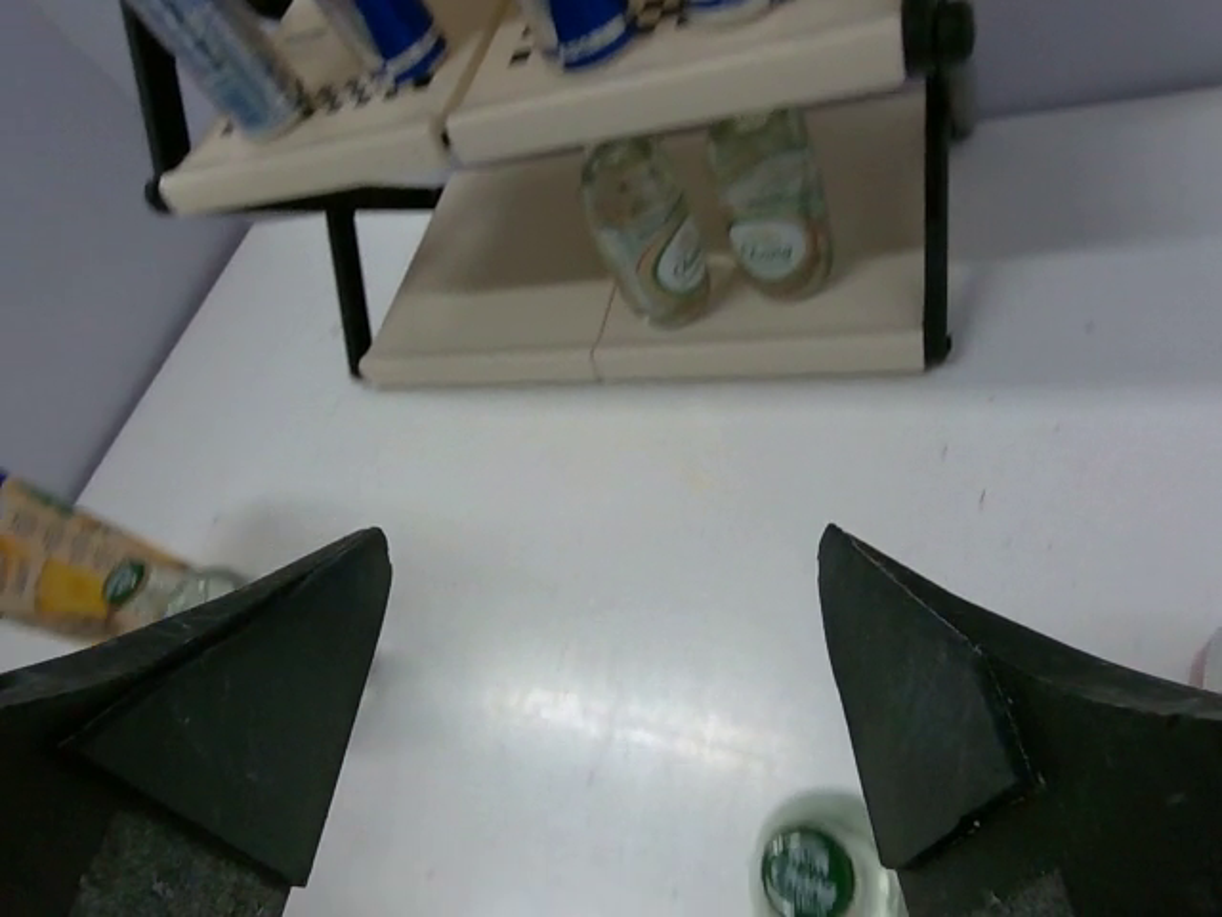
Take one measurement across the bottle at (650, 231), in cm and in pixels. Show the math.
Real span ≈ 6.1 cm
Edges: (602, 252), (690, 214)
Span in the image = √((690 - 602)² + (252 - 214)²) = 96 px
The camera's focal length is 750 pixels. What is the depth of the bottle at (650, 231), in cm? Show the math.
Distance from the camera = focal length · real span / span in the image = 750 · 6.1 / 96 = 47.7 cm
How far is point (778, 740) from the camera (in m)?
0.396
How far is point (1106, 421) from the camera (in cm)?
41.7
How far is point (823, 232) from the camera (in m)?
0.477
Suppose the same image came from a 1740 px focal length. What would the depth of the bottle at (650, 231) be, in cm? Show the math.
Distance from the camera = focal length · real span / span in the image = 1740 · 6.1 / 96 = 110.6 cm
